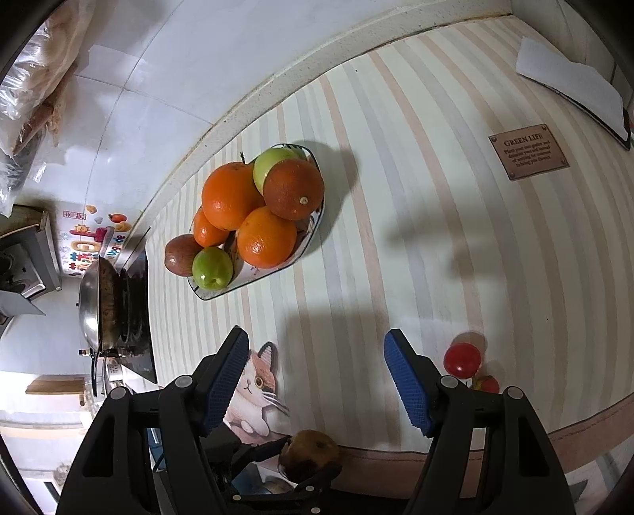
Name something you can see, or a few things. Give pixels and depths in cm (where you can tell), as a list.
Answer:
- green apple (212, 268): 28.7 cm
- patterned plate (303, 236): 24.7 cm
- reddish fruit (181, 254): 31.0 cm
- stove (141, 360): 60.5 cm
- striped tablecloth (416, 246): 19.6 cm
- white paper (571, 89)

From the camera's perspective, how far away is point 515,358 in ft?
0.45

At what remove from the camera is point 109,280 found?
50.4cm

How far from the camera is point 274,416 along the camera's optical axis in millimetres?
270

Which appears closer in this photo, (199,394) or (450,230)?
(199,394)

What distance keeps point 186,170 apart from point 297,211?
0.38 metres

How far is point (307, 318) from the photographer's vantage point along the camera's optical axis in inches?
10.01

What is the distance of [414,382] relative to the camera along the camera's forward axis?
77 mm

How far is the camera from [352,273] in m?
0.23

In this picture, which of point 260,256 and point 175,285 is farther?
point 175,285

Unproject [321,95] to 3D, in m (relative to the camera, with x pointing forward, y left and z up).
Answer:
(0.273, -0.009, 0.237)

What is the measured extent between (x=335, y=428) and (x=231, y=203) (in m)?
0.27

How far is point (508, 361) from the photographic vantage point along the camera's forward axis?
0.456 feet

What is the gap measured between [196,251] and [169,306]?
0.24 meters

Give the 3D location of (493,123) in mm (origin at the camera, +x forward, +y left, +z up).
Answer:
(153, -168, 137)

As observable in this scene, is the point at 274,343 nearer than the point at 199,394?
No

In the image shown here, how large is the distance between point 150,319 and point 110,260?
0.52 metres

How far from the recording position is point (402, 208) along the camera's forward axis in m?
0.21
